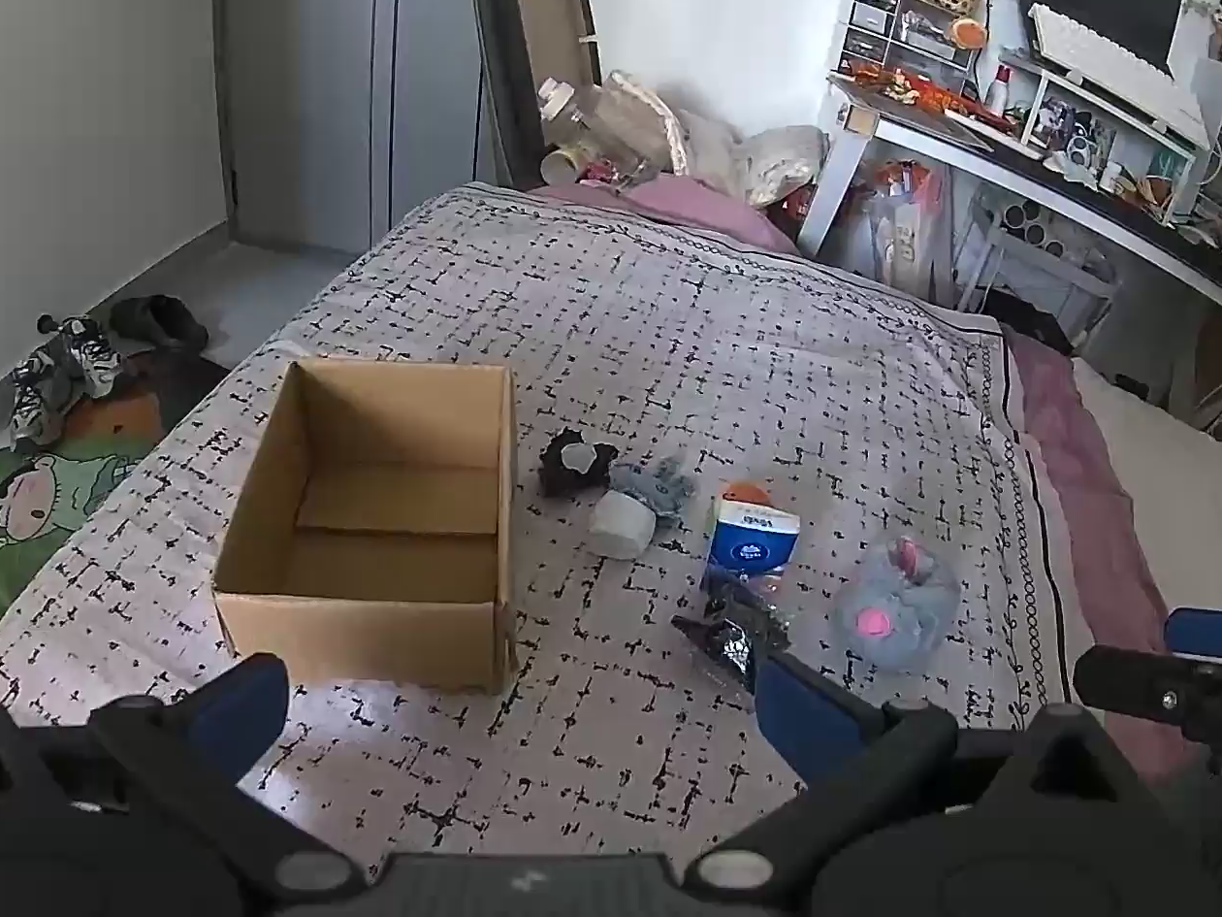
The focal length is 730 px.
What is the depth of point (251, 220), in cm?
173.4
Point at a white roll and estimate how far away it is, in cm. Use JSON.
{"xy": [621, 524], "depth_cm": 47.2}
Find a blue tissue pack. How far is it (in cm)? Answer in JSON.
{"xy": [750, 541], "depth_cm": 41.9}
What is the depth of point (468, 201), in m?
0.885
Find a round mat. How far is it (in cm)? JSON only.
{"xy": [29, 509], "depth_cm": 103.2}
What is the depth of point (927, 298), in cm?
110.6
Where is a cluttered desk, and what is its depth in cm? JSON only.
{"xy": [1067, 160], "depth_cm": 76.2}
